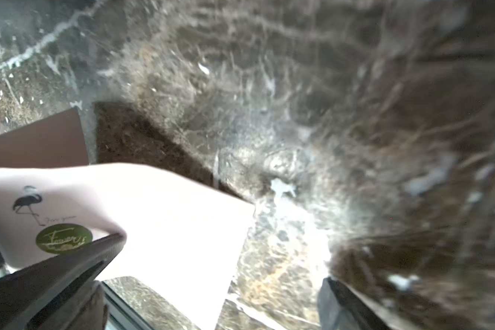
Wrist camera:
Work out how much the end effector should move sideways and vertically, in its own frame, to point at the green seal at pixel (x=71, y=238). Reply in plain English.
Go 3.2 inches to the left and 0.8 inches down.

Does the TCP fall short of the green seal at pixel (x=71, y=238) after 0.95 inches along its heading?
yes

